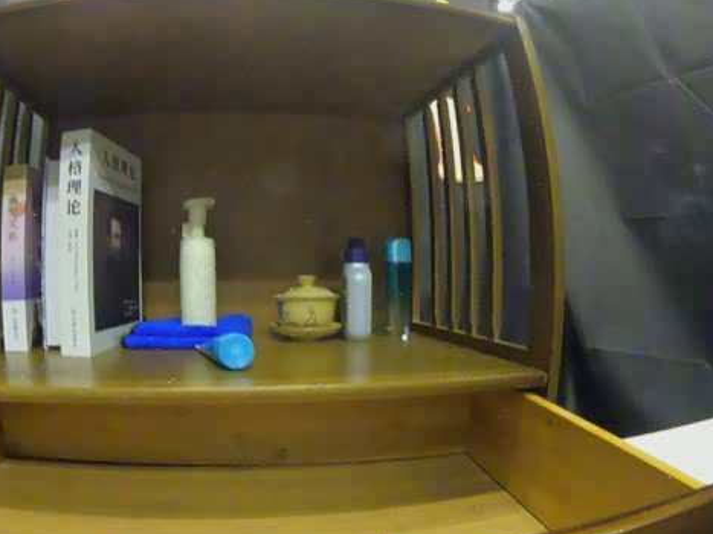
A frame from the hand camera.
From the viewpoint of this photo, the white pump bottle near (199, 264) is 56.6 centimetres away.
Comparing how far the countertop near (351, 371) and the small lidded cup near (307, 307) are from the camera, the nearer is the countertop.
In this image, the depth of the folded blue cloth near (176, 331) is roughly 51.7 centimetres.
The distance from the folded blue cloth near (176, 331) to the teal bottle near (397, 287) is 28.5 centimetres.
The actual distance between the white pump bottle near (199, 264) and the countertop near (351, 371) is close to 26.1 centimetres.
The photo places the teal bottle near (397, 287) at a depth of 64.5 centimetres.
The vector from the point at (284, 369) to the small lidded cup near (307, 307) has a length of 17.7 centimetres.
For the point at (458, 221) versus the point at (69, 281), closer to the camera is the point at (69, 281).
